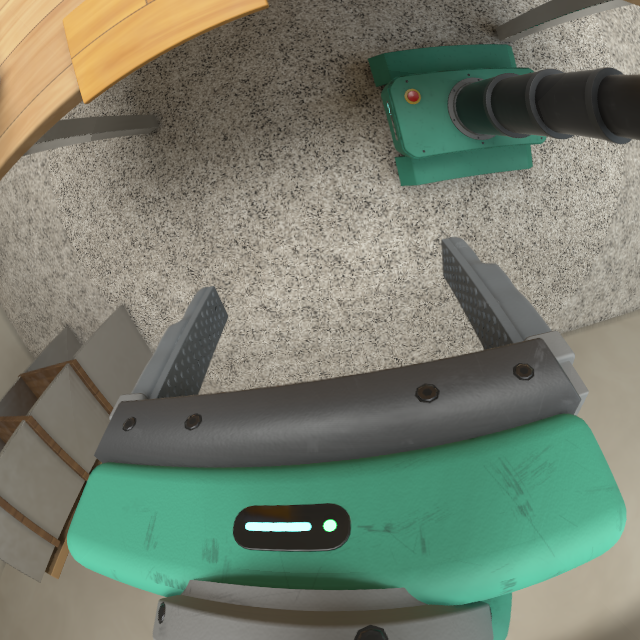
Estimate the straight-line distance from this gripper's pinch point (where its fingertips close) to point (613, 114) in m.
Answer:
0.478

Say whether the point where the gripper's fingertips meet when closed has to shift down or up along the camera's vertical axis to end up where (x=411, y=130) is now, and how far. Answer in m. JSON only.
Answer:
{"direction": "up", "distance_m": 0.524}

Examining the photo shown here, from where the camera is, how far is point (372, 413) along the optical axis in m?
0.058

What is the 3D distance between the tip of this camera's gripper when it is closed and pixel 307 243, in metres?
1.132

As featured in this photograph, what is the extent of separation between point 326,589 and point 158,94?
4.615ft

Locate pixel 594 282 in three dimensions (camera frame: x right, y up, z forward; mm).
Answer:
(1420, 194, 1235)

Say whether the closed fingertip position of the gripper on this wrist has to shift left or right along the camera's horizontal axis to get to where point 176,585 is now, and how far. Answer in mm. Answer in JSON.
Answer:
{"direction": "left", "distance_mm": 27}

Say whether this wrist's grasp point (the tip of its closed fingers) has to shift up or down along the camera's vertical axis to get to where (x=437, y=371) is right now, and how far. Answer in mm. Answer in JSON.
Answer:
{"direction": "down", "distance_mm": 30}

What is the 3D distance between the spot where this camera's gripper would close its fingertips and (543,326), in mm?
98

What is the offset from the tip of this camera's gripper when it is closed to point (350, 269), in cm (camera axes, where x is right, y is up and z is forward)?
(12.1, 18.6, 114.7)

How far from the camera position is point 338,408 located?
0.200 feet

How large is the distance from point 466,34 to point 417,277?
3.346 ft

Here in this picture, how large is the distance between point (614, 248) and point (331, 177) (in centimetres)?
146.0

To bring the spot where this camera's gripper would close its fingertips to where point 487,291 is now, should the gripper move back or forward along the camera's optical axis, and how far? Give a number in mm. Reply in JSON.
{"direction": "back", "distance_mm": 53}

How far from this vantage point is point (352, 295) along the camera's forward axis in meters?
1.363

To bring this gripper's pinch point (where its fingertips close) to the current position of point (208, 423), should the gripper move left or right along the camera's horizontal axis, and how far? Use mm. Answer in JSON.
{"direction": "left", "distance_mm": 28}

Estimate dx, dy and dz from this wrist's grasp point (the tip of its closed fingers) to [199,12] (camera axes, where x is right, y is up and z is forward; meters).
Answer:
(-0.156, 0.369, 0.102)

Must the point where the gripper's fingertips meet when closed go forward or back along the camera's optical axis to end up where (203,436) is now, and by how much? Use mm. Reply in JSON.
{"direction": "back", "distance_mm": 89}

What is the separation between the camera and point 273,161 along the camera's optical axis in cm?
107.4

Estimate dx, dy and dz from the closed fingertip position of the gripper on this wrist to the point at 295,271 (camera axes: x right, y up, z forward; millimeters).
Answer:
(-104, 180, 1164)
